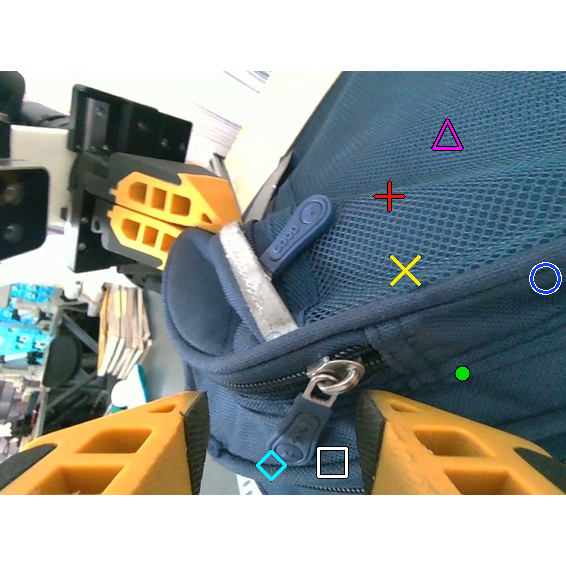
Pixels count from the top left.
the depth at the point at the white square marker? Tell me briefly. 10.0 centimeters, roughly.
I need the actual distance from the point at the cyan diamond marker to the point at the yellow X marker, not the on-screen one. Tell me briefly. Somewhere around 7.4 centimeters.
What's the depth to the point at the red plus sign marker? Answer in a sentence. That's 9.5 centimeters.
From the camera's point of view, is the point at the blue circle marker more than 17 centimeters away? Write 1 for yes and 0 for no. 0
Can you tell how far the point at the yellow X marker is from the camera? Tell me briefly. 8.6 centimeters or so.
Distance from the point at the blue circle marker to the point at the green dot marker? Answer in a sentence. It's about 3.2 centimeters.
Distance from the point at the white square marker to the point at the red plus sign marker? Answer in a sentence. I get 7.8 centimeters.
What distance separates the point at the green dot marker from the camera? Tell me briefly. 9.0 centimeters.
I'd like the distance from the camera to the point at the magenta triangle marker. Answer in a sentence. That's 11.3 centimeters.
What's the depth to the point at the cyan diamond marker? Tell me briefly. Somewhere near 11.0 centimeters.
